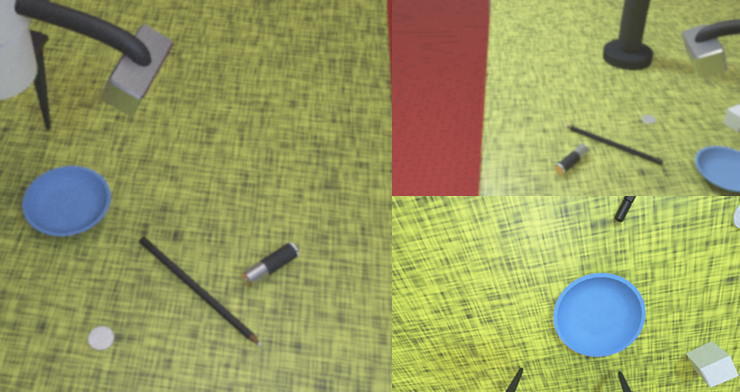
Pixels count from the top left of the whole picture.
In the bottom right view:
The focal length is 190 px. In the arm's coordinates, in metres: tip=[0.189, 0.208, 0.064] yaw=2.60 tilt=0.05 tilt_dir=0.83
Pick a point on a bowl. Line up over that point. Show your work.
Bowl: at (599, 315)
Going straight down, the gripper lands at: (571, 362)
Gap right in the image ≈ 0.023 m
Gap up in the image ≈ 0.056 m
Image right, in the arm's axes = (cos(yaw), sin(yaw)) = (cos(2.60), sin(2.60)) = (-0.857, 0.516)
Image up, in the arm's axes = (-sin(yaw), cos(yaw)) = (-0.516, -0.857)
Move = gap right * image right + gap up * image up = 0.023 * (-0.857, 0.516) + 0.056 * (-0.516, -0.857) = (-0.049, -0.036) m
Goal = tip + move = (0.189, 0.208) + (-0.049, -0.036) = (0.140, 0.172) m
Distance to move = sqrt((-0.049)^2 + (-0.036)^2) = 0.061 m
Lined up to begin with (within 0.02 m)? 0.061 >= 0.02, so no
